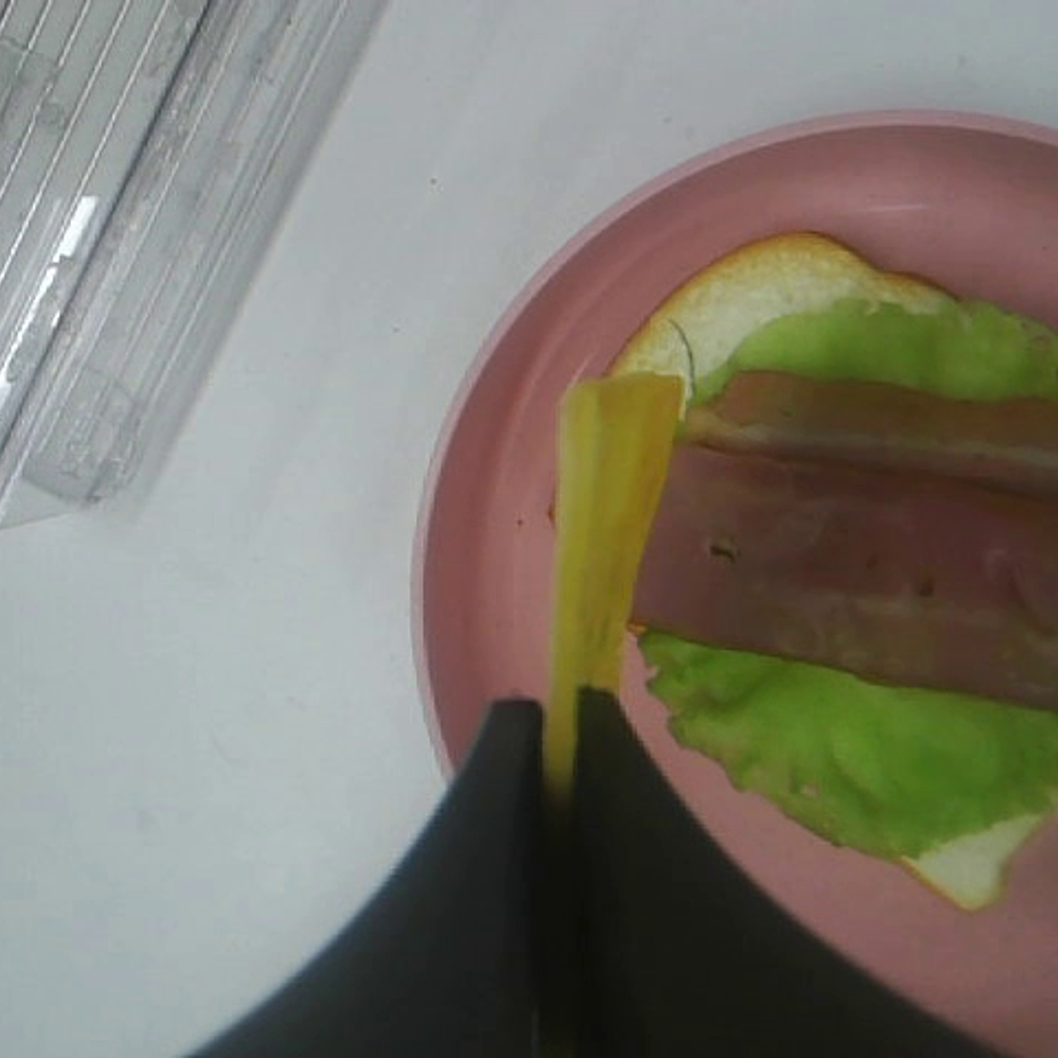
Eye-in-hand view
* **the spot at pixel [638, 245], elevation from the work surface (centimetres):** 2
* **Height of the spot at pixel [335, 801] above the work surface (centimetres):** 0
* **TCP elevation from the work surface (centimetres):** 16
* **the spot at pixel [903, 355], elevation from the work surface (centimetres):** 3
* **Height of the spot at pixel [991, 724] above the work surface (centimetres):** 3
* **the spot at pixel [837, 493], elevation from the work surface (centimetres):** 3
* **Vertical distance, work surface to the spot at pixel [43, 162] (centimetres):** 0
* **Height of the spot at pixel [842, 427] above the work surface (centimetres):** 3
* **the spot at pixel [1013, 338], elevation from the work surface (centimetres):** 3
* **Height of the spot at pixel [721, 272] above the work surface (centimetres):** 2
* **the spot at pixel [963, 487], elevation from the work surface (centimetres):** 3
